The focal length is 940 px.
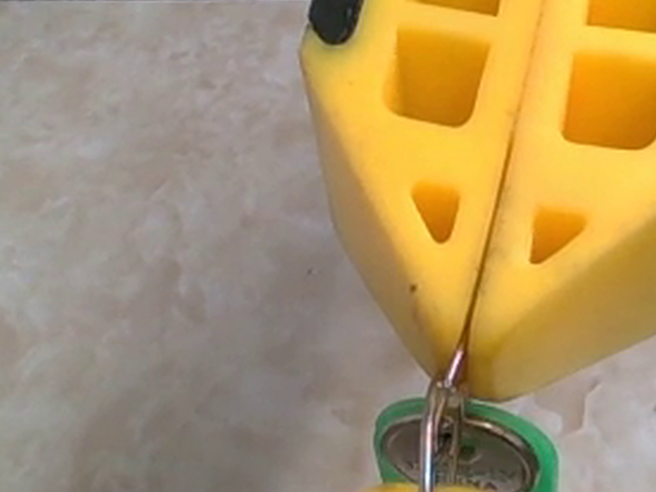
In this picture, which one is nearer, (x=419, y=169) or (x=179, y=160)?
(x=419, y=169)

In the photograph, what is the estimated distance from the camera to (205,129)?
61.3cm

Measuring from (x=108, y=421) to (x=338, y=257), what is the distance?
0.470 ft

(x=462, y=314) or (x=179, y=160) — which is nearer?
(x=462, y=314)

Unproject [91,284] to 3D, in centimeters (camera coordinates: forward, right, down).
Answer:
(52.6, -12.7, 2.0)

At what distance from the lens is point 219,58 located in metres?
0.67

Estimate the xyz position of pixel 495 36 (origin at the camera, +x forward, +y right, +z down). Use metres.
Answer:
(0.098, 0.018, -0.022)

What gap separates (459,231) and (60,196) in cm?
52.4

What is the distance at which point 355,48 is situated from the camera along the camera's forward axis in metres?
0.10

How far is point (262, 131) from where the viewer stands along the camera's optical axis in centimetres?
60.0

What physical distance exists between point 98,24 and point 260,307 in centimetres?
34.3

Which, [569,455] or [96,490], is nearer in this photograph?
[569,455]

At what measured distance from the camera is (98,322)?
1.654ft

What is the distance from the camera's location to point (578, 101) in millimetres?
97

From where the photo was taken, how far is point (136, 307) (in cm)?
50.8

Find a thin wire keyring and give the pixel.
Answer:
(440, 438)

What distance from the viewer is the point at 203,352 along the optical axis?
18.80 inches

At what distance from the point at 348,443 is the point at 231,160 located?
0.737 ft
